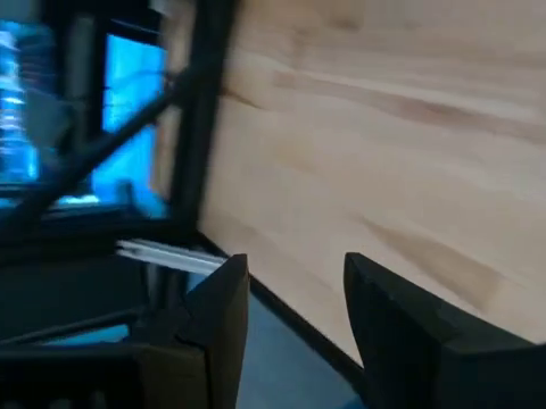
Depth check: which is nearer the camera, point x=528, y=247 or point x=19, y=228?
A) point x=528, y=247
B) point x=19, y=228
Answer: A
Please compute the straight-line distance between point x=19, y=228 and point x=241, y=108.
A) 37.9 cm
B) 26.8 cm
Answer: B
How much distance separates the camera from point x=242, y=100?
A) 82.7 cm
B) 307.1 cm
C) 159.4 cm
D) 42.9 cm
Answer: D
which one is more distant point x=361, y=327 or point x=243, y=155
A) point x=361, y=327
B) point x=243, y=155
Answer: B
Estimate the camera's range to point x=241, y=108.
A) 43.2 cm
B) 79.4 cm
Answer: A
What's the range from the camera to point x=222, y=172?
A) 46.6 cm
B) 24.5 cm
C) 169.5 cm
D) 88.9 cm
Answer: A
